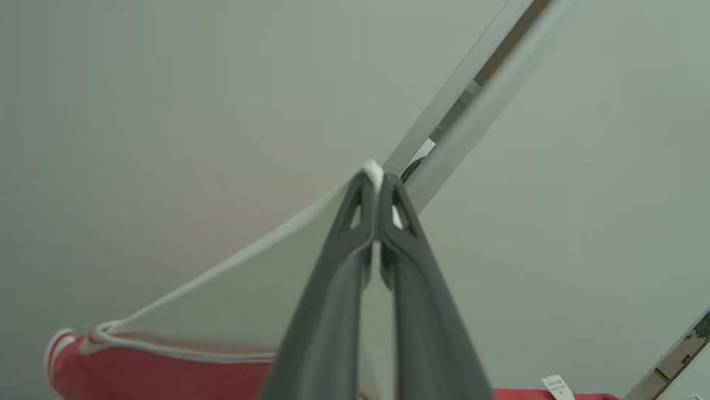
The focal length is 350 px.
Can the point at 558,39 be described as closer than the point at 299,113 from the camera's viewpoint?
No

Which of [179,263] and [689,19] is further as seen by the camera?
[689,19]

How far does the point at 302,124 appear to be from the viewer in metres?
0.380

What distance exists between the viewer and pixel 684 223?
2.169 feet

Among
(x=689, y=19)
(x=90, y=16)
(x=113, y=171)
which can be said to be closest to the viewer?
(x=90, y=16)

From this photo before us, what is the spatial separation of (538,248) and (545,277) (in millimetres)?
68

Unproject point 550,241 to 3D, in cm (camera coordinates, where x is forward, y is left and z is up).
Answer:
(55.6, -31.2, -6.6)

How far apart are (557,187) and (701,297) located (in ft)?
2.090

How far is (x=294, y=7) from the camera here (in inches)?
12.99

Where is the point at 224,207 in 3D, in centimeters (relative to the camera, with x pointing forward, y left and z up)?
(39.5, 14.5, -0.8)

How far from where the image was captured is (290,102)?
0.366m

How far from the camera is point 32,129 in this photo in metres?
0.314

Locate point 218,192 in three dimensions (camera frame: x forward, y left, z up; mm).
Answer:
(386, 149, 9)

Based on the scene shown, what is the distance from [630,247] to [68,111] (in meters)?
0.853

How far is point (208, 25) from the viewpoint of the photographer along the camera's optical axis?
1.039 feet

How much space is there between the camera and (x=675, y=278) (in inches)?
28.60

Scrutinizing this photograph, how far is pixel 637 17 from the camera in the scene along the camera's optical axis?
1.456 feet

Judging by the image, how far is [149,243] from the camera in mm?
389

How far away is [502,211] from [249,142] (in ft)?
1.176

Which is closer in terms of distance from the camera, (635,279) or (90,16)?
(90,16)

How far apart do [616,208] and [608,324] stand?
279mm

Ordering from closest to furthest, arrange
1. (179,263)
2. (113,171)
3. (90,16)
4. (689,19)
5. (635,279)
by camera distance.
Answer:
1. (90,16)
2. (113,171)
3. (179,263)
4. (689,19)
5. (635,279)

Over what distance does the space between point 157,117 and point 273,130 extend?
112mm
